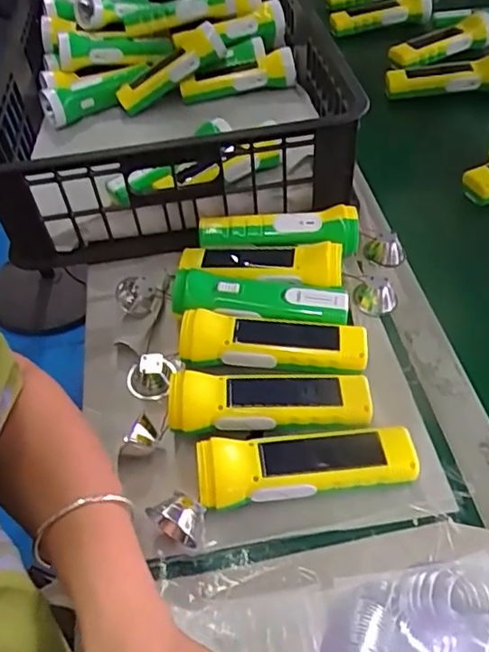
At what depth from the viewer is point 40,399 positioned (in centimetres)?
38.4

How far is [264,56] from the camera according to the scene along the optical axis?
2.705 feet

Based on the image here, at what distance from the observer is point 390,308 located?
585mm

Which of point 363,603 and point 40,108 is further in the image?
point 40,108

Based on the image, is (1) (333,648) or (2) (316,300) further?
(2) (316,300)

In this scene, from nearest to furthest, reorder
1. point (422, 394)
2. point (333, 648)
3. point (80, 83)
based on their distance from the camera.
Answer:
point (333, 648), point (422, 394), point (80, 83)

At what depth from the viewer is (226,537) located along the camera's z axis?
44.1 cm

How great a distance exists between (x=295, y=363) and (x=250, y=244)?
15.0 cm

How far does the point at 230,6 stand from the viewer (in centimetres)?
80.4

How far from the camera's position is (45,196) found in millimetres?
577

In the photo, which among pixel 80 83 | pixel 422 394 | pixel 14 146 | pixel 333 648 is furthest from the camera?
pixel 80 83

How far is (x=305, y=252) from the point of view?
0.582m

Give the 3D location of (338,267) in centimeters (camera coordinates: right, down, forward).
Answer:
(9.2, -5.8, 57.5)

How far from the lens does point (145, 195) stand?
0.595 m

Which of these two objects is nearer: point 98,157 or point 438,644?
point 438,644

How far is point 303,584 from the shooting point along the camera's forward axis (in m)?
0.420

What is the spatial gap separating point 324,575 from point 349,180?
391 millimetres

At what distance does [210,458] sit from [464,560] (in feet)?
0.628

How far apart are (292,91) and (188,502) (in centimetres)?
62.7

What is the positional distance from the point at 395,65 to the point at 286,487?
0.738 meters

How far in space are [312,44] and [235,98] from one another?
0.558ft

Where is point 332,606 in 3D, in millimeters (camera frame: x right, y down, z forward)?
(59, 189, 406)

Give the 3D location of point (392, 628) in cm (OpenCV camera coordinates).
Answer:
(9.6, 19.6, 39.2)
